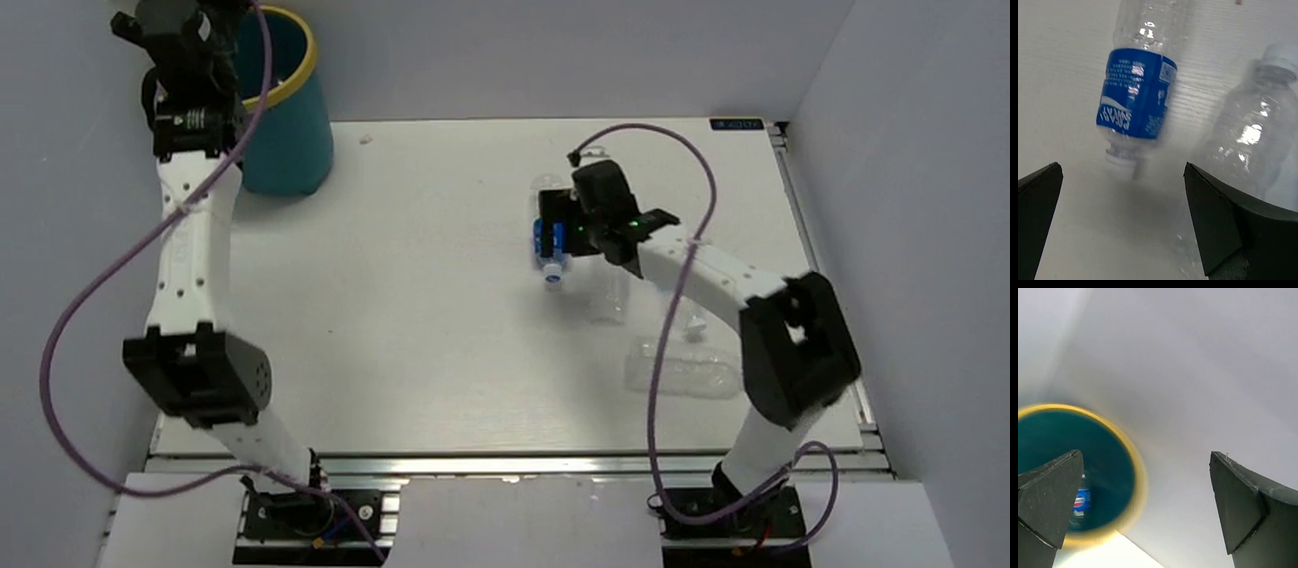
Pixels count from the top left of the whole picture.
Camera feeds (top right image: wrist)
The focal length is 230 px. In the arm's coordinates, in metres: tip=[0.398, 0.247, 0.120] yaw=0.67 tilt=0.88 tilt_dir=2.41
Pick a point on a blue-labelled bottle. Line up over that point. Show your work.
Blue-labelled bottle: pixel (1138, 105)
Going straight down, the gripper lands at: (1144, 156)
Offset right in the picture ~ 0.003 m
Offset up in the picture ~ 0.047 m
Picture right, in the arm's axes = (cos(yaw), sin(yaw)) = (cos(0.67), sin(0.67)) = (0.784, 0.621)
Picture up, in the arm's axes = (-sin(yaw), cos(yaw)) = (-0.621, 0.784)
Move = offset right * picture right + offset up * picture up = 0.003 * (0.784, 0.621) + 0.047 * (-0.621, 0.784) = (-0.027, 0.039) m
New position = tip + move = (0.398, 0.247) + (-0.027, 0.039) = (0.371, 0.286) m
Length of the move = sqrt((-0.027)**2 + 0.039**2) = 0.047 m
Lined up to begin with (within 0.02 m)? 0.047 >= 0.02, so no
